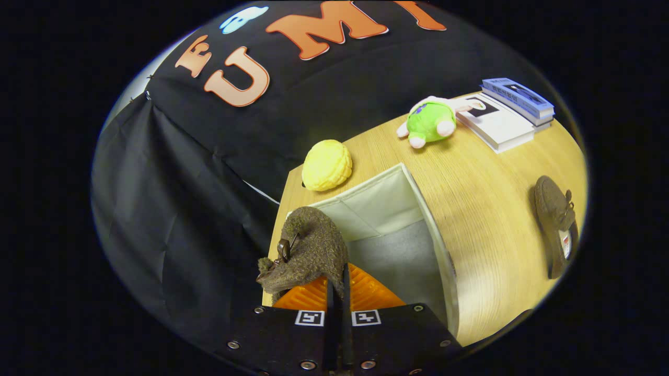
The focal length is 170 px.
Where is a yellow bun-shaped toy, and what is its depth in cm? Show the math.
Position in the image: (326, 164)
Edge pixels: (301, 171), (352, 158)
Span in pixels = sqrt((352 - 301)**2 + (171 - 158)**2) = 53 px
Actual span ~ 14.5 cm
Distance from the camera = focal length * actual span / span in pixels = 170 * 14.5 / 53 = 46.5 cm
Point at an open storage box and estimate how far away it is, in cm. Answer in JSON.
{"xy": [413, 230], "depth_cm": 28.9}
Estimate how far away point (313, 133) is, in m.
0.680
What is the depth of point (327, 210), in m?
0.246
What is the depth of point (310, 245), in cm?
13.7
